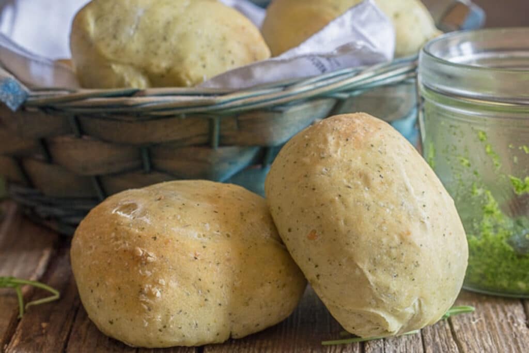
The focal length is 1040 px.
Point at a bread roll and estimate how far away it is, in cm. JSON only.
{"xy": [183, 265], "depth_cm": 39.9}
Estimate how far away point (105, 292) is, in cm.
40.2
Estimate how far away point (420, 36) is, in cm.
53.9
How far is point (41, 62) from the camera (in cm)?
51.0
